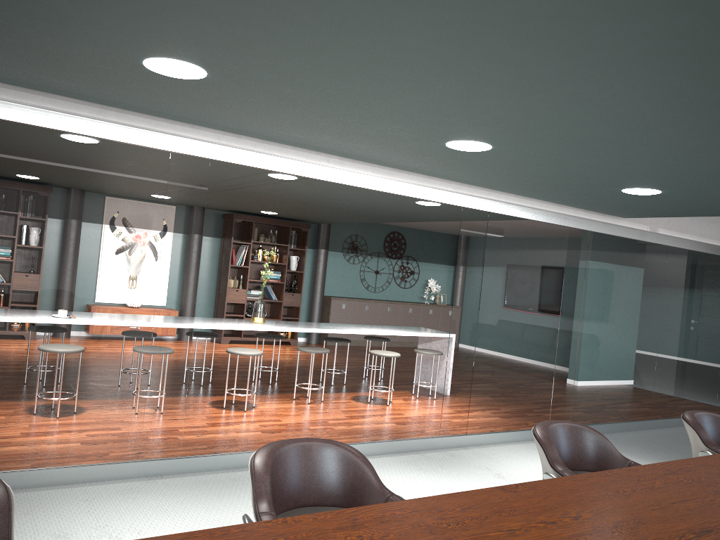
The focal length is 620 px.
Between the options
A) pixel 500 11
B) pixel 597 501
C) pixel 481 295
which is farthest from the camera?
pixel 481 295

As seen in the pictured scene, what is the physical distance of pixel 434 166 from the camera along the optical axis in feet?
13.3

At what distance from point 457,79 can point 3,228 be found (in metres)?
2.38

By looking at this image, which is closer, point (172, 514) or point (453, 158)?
point (172, 514)

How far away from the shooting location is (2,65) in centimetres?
269

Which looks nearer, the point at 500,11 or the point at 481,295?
the point at 500,11

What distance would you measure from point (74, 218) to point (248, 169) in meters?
1.89

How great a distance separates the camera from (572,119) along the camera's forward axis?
2.64 m

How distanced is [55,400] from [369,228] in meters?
8.38

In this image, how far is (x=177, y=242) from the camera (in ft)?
11.9

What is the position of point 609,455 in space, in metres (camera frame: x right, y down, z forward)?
(1.02, 0.76, 2.54)

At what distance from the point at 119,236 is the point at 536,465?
3.33 meters

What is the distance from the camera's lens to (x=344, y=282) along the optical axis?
11.2 metres

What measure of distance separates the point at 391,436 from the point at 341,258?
20.6ft

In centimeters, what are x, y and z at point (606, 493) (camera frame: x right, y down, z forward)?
(75, 68, 189)

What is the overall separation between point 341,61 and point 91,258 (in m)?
1.94

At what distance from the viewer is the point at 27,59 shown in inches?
101

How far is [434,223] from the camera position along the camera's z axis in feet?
34.0

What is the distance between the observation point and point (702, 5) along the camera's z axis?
5.01 feet

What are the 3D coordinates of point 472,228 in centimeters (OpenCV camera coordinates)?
(89, -32, 490)

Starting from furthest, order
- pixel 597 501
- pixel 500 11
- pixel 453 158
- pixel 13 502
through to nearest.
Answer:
pixel 453 158, pixel 597 501, pixel 500 11, pixel 13 502

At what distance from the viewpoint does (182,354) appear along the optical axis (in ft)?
12.1

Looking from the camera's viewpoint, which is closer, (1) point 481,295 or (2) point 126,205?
(2) point 126,205
